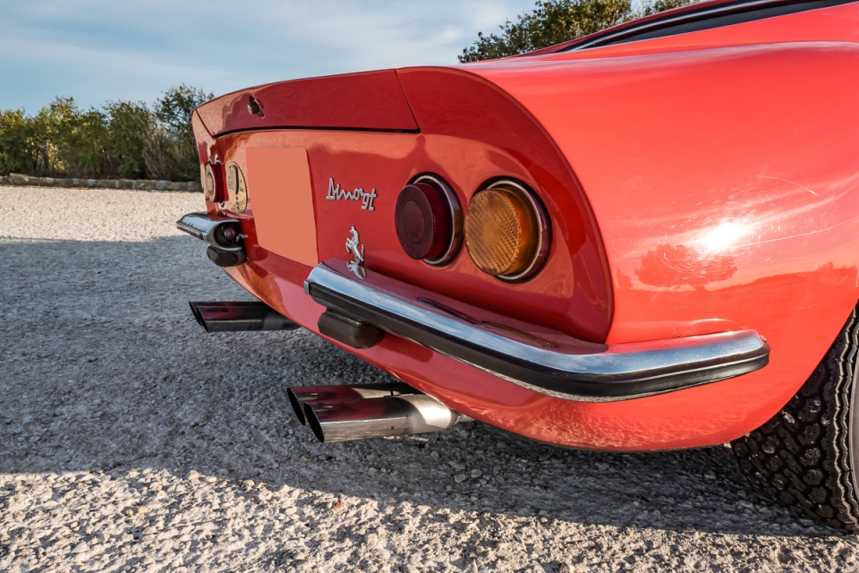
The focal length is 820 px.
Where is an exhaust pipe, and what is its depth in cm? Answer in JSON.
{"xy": [379, 417], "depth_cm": 99.0}
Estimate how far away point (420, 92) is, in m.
0.892
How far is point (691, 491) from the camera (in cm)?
113.7
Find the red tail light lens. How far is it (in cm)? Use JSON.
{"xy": [429, 220], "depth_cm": 90.0}
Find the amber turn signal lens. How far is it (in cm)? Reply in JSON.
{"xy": [506, 231], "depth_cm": 83.1}
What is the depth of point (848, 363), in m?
0.916
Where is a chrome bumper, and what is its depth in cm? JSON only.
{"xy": [537, 342], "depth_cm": 80.4}
